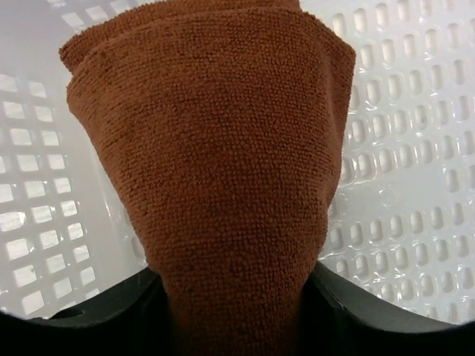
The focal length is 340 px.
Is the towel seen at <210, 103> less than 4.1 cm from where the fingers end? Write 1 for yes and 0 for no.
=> 0
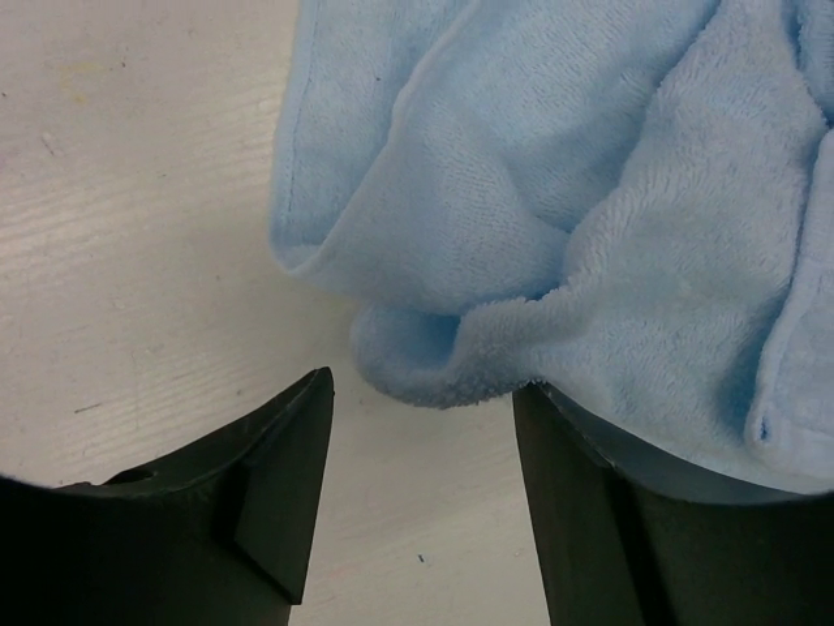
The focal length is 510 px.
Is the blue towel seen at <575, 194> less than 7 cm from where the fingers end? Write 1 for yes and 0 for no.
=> 0
